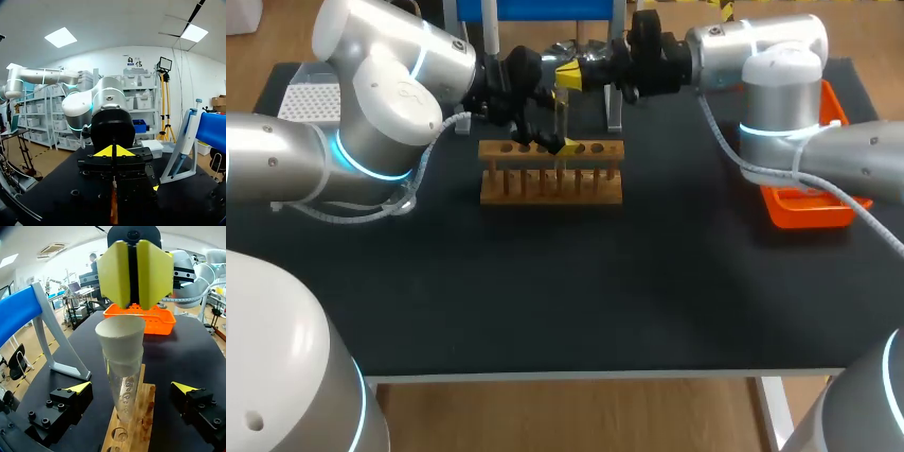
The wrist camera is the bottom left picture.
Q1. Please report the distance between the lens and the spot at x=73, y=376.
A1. Depth: 29.2 cm.

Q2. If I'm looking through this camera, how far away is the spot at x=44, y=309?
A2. Depth: 18.0 cm.

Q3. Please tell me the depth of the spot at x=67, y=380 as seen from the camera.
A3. The camera is 28.4 cm from the spot at x=67, y=380.

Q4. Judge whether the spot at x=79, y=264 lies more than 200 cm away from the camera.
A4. Yes.

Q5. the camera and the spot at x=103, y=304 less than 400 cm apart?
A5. Yes.

